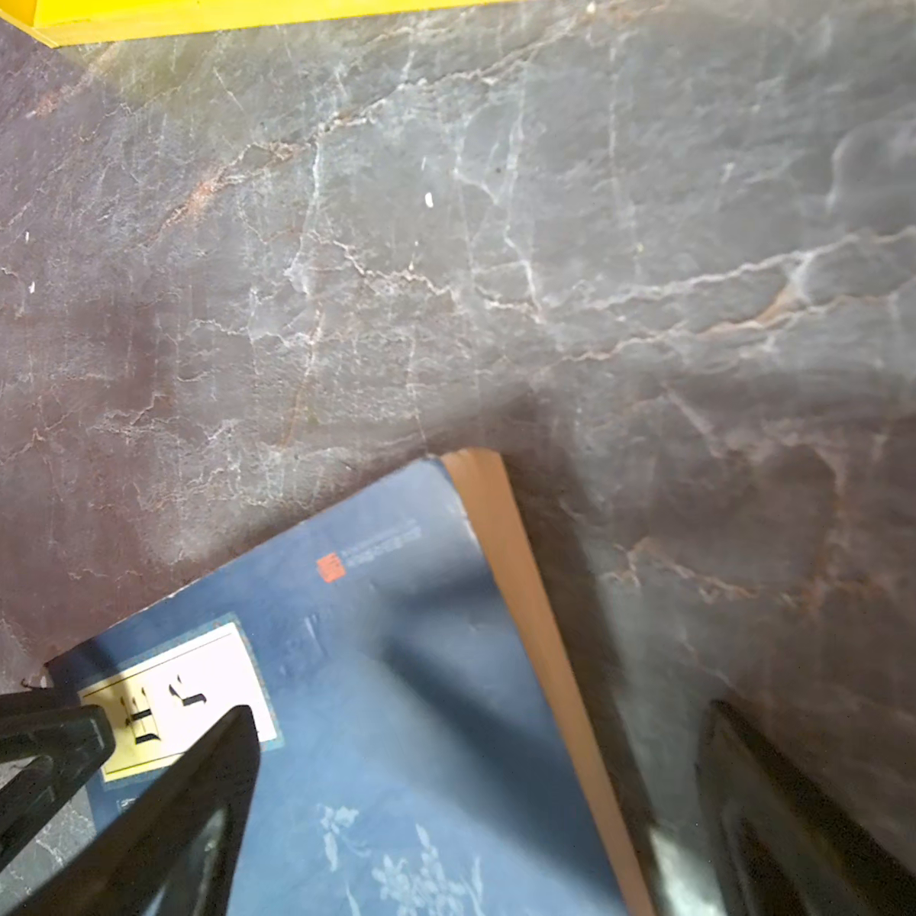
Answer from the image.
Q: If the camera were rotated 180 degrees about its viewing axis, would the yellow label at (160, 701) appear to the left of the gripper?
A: no
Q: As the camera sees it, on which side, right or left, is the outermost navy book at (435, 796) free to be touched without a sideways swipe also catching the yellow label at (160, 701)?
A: right
